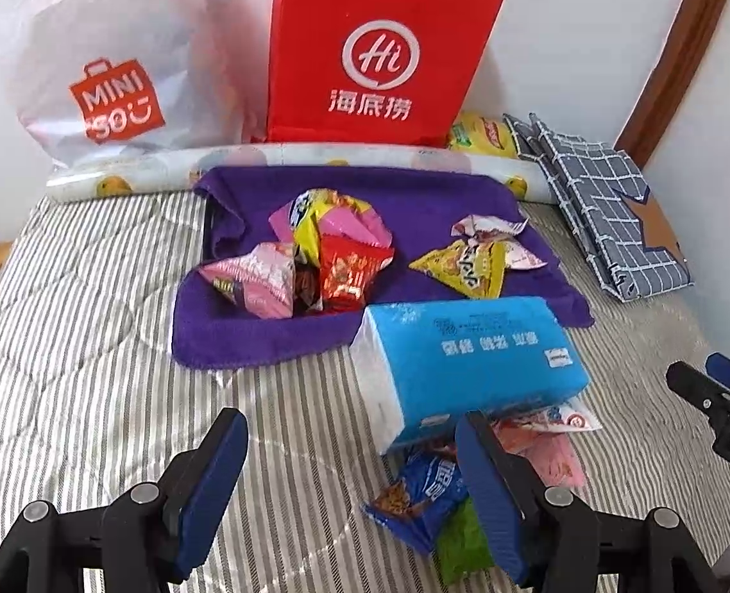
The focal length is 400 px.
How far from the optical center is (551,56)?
1.647 ft

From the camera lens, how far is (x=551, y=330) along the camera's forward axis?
0.900ft

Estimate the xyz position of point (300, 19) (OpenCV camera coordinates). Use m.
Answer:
(-0.062, -0.283, 0.326)

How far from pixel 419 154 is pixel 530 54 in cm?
29.9

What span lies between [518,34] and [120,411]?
2.192 ft

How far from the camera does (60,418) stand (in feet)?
0.683

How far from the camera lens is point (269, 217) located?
14.81 inches

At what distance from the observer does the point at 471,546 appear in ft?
0.613

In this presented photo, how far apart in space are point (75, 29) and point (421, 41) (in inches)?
13.85

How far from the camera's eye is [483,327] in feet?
0.855

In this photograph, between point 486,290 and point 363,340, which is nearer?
point 363,340

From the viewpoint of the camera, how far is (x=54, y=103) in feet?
0.918

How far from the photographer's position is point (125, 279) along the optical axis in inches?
11.90

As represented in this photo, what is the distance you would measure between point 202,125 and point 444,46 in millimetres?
278

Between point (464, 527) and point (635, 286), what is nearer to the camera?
point (464, 527)

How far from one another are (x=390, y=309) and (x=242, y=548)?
178mm

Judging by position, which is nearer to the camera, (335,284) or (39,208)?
(335,284)

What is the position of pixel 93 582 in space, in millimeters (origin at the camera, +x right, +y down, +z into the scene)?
(-164, 172, 148)

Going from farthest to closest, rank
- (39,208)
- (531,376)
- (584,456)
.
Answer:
(39,208) > (584,456) > (531,376)

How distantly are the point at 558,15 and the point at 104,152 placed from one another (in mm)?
649

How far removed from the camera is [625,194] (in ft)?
1.768

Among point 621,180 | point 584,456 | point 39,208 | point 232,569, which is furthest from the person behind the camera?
point 621,180

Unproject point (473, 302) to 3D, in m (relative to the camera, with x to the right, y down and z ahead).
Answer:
(0.078, 0.004, 0.278)
